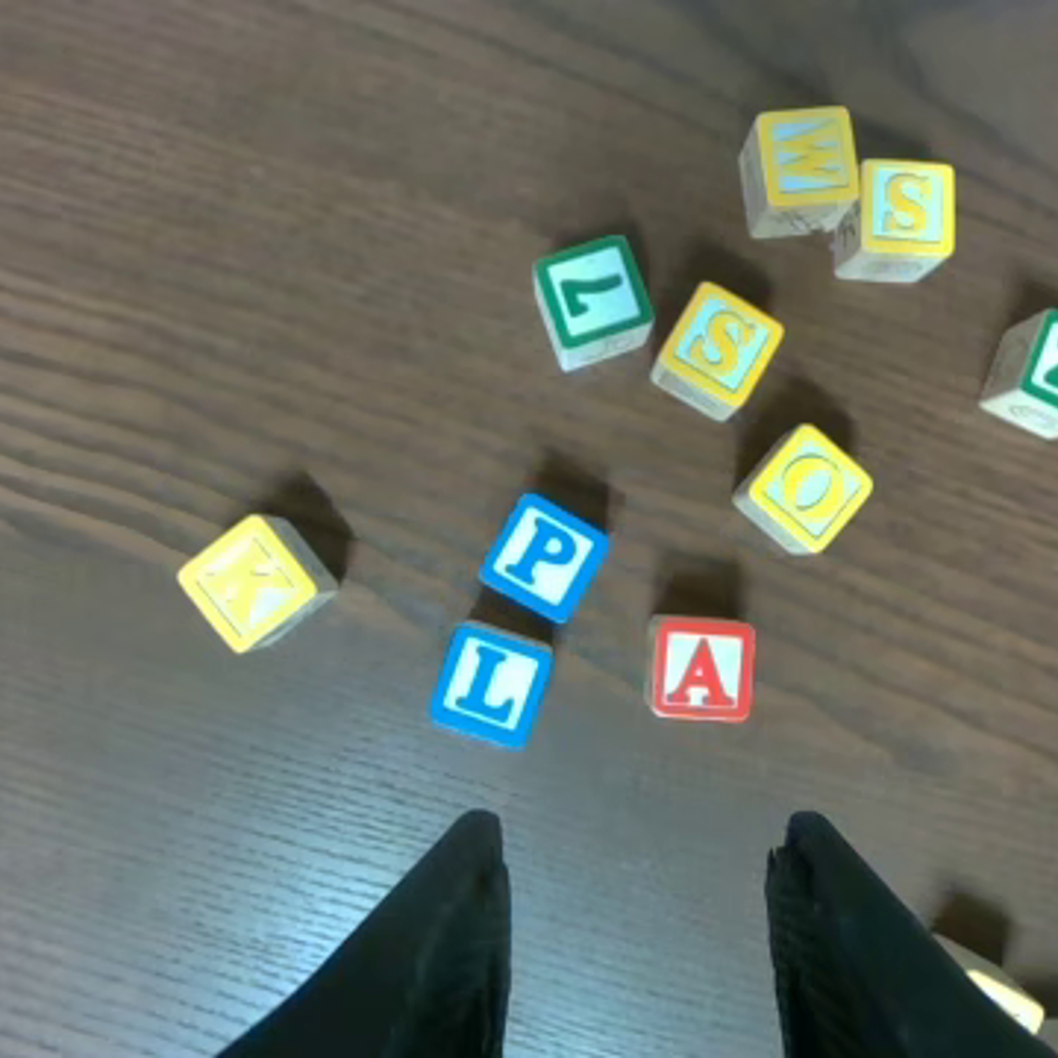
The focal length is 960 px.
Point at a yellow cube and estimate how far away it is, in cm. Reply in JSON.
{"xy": [806, 489], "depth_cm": 29.3}
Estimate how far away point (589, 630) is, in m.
0.315
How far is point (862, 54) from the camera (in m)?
0.331
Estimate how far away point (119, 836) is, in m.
0.301
